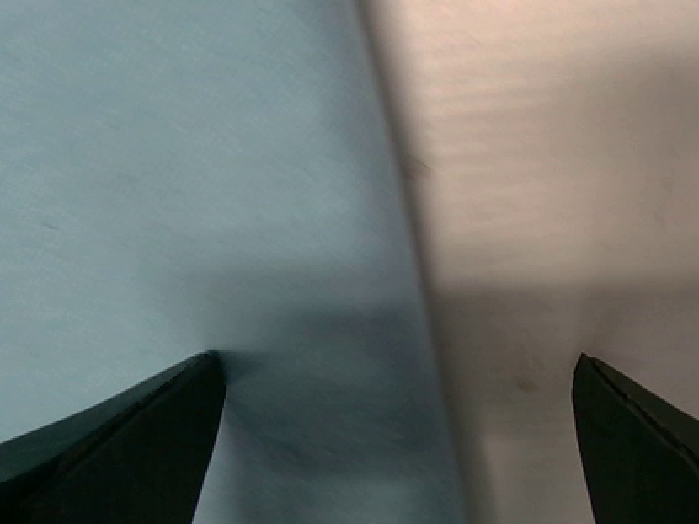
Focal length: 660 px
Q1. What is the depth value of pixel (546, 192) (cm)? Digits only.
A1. 12.8

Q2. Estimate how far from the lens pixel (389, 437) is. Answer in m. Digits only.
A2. 0.155

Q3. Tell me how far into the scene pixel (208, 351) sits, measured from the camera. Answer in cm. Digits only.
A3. 15.4

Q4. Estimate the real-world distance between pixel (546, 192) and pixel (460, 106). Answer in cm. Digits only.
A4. 2.4

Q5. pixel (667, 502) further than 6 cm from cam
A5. yes

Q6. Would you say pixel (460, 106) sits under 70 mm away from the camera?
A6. no

